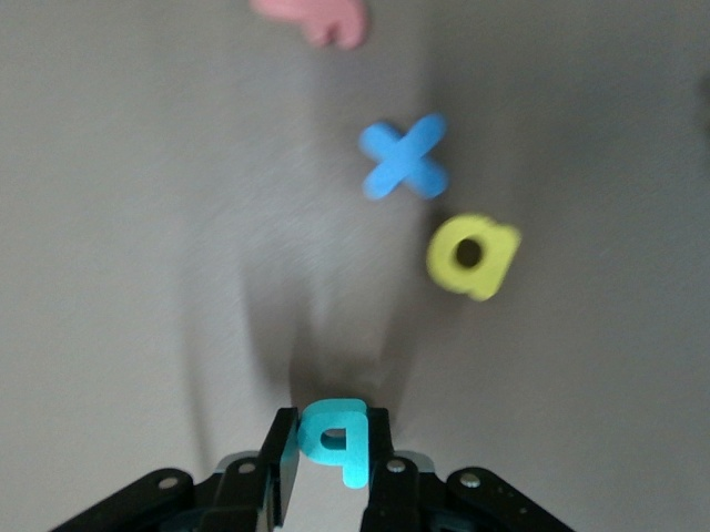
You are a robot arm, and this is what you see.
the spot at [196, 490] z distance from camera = 11.4 cm
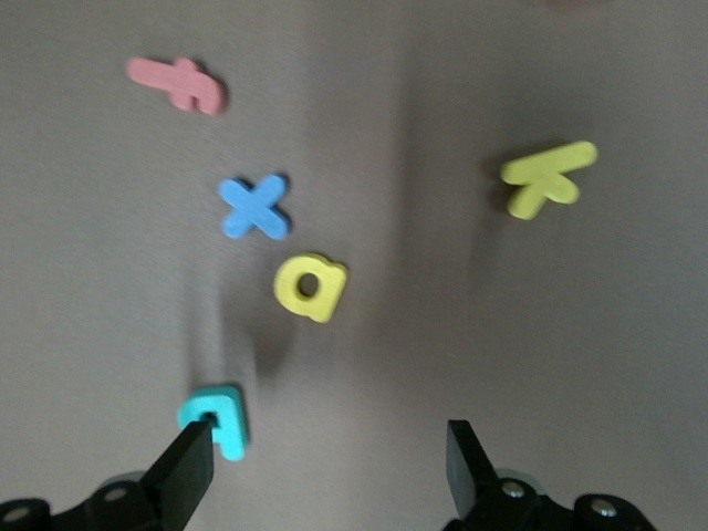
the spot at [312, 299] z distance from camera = 17.0 cm
